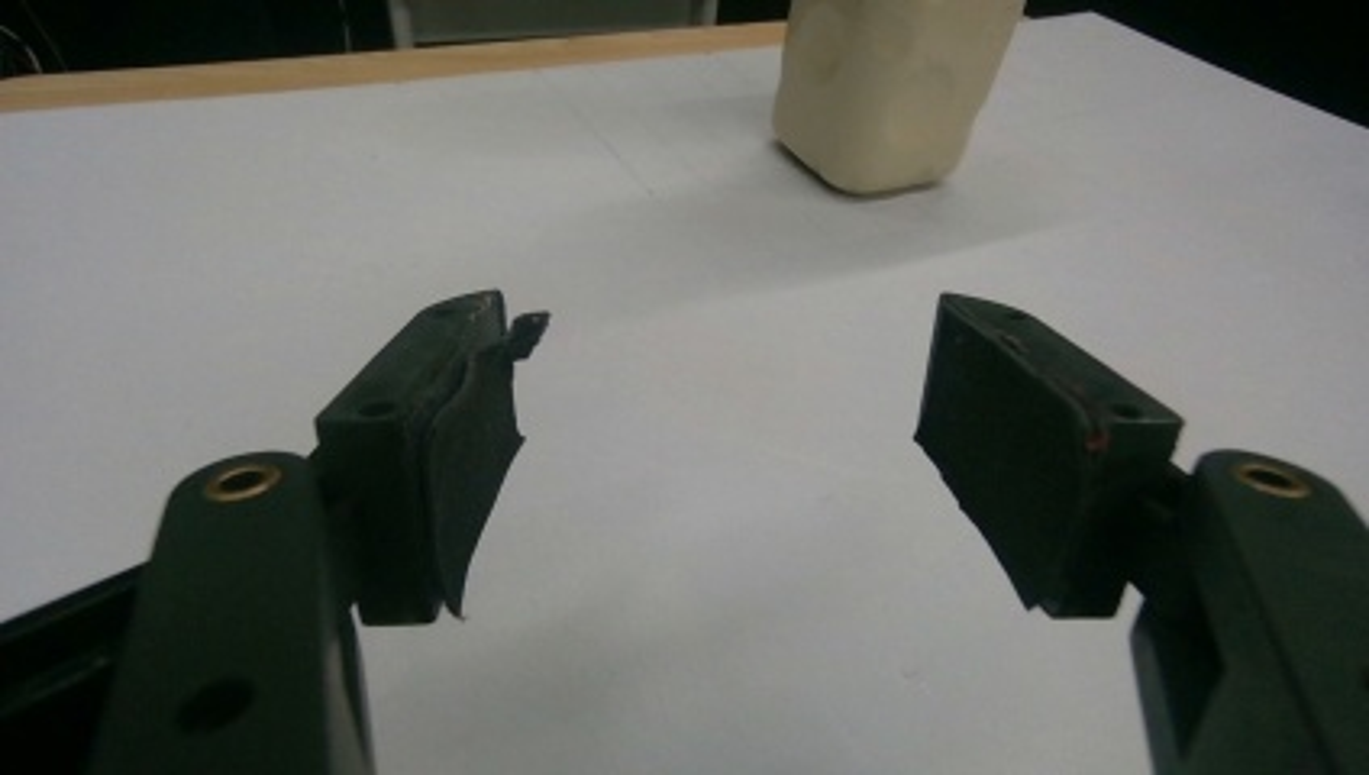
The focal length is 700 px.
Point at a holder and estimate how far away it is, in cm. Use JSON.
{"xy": [892, 88], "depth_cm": 29.8}
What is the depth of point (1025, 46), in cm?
54.7
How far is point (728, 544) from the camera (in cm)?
19.6
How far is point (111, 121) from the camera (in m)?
0.324
